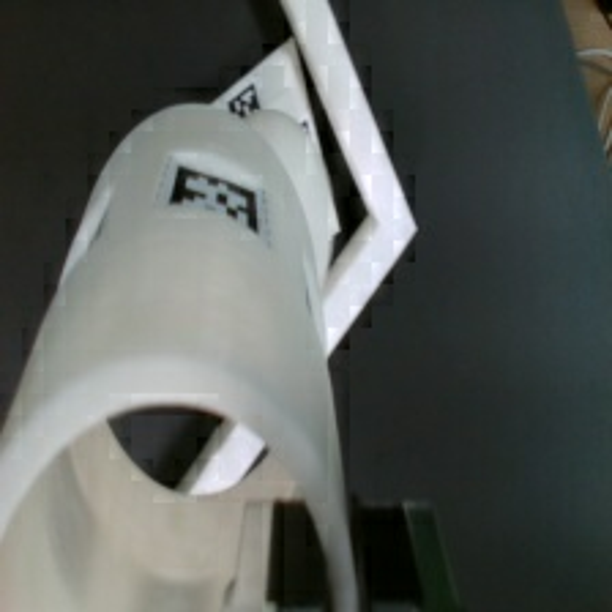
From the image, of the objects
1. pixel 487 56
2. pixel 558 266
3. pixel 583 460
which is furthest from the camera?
pixel 583 460

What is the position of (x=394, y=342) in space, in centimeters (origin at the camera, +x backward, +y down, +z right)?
(-34.9, 1.9, 6.8)

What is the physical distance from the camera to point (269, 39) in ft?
1.00

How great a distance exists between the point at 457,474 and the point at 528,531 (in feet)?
0.26

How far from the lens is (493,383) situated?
365mm

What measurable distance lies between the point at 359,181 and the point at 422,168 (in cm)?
6.3

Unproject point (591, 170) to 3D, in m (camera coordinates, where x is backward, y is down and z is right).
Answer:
(-0.351, -0.060, 0.228)

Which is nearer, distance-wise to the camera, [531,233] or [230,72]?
[230,72]

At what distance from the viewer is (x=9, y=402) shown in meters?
0.32

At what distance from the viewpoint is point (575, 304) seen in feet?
1.20

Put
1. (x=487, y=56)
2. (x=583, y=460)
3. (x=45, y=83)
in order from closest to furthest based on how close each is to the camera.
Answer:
1. (x=45, y=83)
2. (x=487, y=56)
3. (x=583, y=460)

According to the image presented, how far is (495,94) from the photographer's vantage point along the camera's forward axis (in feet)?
1.09

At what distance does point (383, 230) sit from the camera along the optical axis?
306 mm

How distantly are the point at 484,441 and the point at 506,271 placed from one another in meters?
0.08

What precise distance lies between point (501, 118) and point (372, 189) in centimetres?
11.6

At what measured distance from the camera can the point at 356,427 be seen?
0.35 metres

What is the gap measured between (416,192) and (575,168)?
132mm

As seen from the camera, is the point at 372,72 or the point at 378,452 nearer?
the point at 372,72

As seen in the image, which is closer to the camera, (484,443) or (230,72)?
(230,72)

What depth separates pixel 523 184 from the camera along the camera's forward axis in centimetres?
34.5

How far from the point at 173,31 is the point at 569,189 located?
31.3 centimetres

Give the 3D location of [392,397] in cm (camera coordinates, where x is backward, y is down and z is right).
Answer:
(-35.5, 4.5, 6.7)

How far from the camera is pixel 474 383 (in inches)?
14.29
